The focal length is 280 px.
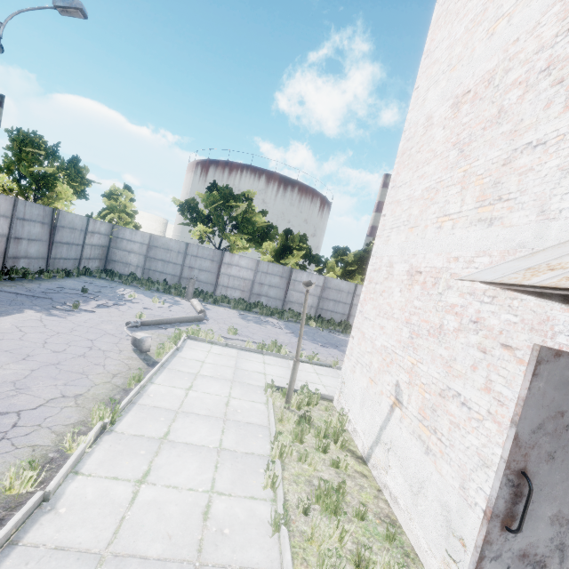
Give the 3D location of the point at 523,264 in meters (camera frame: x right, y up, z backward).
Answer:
(1.67, 0.14, -1.99)

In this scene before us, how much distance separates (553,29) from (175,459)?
8354 mm

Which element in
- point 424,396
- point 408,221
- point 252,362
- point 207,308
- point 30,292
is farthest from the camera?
point 207,308

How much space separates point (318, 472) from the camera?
17.1 ft

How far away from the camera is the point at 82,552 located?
3.05 meters

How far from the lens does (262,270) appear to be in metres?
23.7

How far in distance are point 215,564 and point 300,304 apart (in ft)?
69.3

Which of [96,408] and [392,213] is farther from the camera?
[392,213]

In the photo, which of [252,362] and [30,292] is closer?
[252,362]

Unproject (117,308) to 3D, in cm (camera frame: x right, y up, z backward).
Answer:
(-743, -109, -1269)

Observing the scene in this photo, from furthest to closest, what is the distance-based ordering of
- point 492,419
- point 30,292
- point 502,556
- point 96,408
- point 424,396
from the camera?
point 30,292
point 96,408
point 424,396
point 492,419
point 502,556

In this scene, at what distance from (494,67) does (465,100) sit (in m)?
0.63

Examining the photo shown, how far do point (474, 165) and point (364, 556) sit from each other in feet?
19.3

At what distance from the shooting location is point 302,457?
17.6 ft

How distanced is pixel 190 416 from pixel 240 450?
1373mm

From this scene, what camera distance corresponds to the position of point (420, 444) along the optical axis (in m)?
4.45

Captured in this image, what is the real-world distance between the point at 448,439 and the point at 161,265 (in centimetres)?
2270

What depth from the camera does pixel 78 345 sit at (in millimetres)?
8055

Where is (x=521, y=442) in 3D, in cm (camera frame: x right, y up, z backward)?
(163, -108, -196)

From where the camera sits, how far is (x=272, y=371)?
9.70 meters

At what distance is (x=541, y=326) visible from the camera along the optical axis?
3.08m

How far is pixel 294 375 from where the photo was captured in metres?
7.19

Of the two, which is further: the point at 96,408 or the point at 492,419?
the point at 96,408
